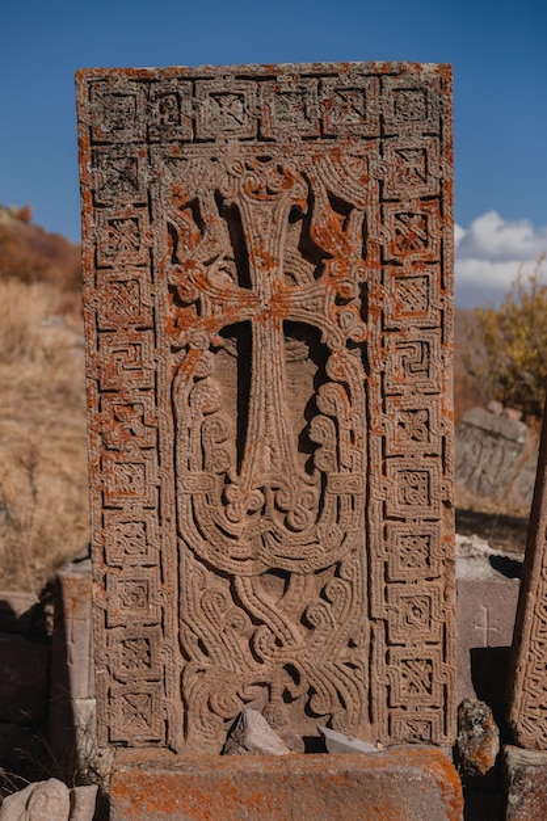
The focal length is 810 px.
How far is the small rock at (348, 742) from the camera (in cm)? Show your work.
Edges: (318, 729), (378, 751)
Real span ~ 20.6 cm
Span in the image = sqrt((378 - 318)**2 + (751 - 729)**2) = 64 px
Distance from the camera = focal length * real span / span in the image = 810 * 20.6 / 64 = 260.7 cm
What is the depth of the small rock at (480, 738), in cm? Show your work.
Edges: (477, 699), (477, 777)
Real span ~ 27.5 cm
Span in the image = 777 - 699 = 78 px
Distance from the camera = focal length * real span / span in the image = 810 * 27.5 / 78 = 285.6 cm
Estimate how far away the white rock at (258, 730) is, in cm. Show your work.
Edges: (222, 751), (289, 751)
Real span ~ 21.9 cm
Span in the image = 289 - 222 = 67 px
Distance from the camera = focal length * real span / span in the image = 810 * 21.9 / 67 = 264.8 cm
